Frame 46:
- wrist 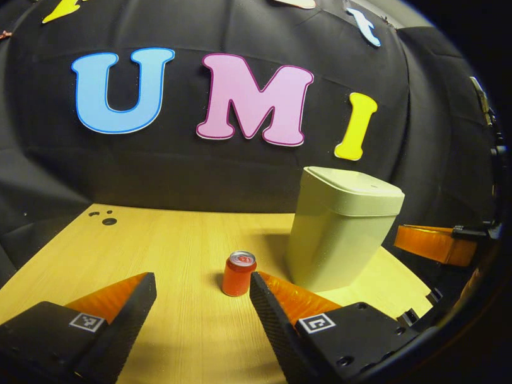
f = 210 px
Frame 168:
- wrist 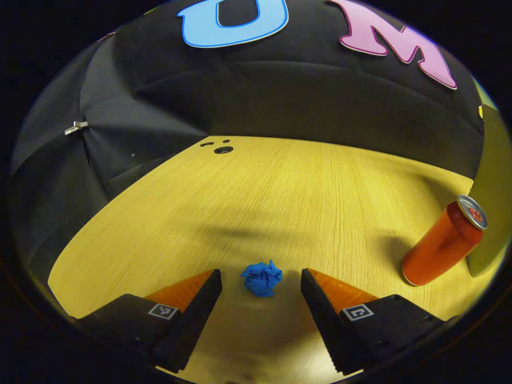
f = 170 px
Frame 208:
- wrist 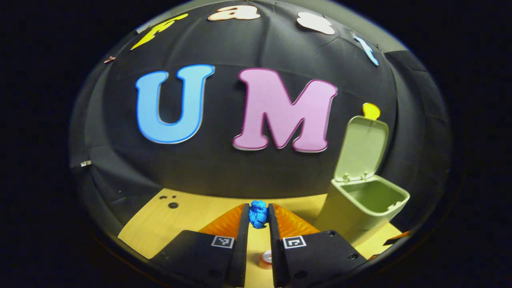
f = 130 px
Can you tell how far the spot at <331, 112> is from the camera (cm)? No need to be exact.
around 40 centimeters
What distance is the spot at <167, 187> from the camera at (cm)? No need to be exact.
around 55 centimeters
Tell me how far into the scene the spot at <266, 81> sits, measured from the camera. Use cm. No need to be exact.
around 36 centimeters
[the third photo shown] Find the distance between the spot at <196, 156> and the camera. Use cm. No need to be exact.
around 46 centimeters
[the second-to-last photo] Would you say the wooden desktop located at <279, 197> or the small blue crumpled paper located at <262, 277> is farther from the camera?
the wooden desktop
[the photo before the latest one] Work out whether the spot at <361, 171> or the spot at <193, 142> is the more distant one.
the spot at <193, 142>
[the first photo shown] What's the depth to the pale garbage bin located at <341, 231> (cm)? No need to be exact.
around 33 centimeters
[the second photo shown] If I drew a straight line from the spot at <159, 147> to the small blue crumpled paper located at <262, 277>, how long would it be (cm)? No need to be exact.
around 64 centimeters
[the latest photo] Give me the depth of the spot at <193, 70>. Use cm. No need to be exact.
around 33 centimeters
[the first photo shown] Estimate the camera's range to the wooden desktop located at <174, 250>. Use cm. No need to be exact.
around 51 centimeters
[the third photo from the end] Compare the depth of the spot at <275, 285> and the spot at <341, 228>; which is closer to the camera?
the spot at <275, 285>
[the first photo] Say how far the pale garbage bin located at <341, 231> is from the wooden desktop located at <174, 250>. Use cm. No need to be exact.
around 43 centimeters
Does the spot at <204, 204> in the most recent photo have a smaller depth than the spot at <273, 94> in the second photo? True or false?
false
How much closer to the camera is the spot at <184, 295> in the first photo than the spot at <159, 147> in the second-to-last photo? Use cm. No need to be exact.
21 centimeters
